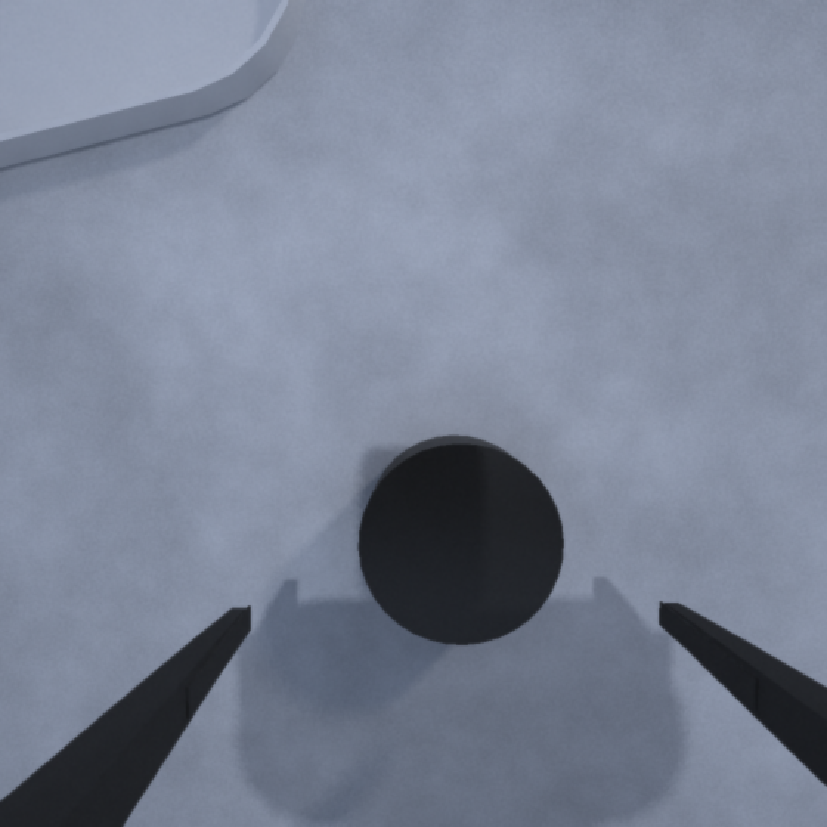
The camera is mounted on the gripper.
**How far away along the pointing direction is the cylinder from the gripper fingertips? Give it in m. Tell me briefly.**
0.022 m in the pointing direction.

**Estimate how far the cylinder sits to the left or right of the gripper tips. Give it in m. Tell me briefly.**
Best guess: 0.003 m right.

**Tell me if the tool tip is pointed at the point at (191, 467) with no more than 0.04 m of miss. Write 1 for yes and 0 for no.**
0

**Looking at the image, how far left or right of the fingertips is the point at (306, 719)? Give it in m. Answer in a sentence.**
That's 0.045 m left.

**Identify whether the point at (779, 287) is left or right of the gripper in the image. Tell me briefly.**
Right.

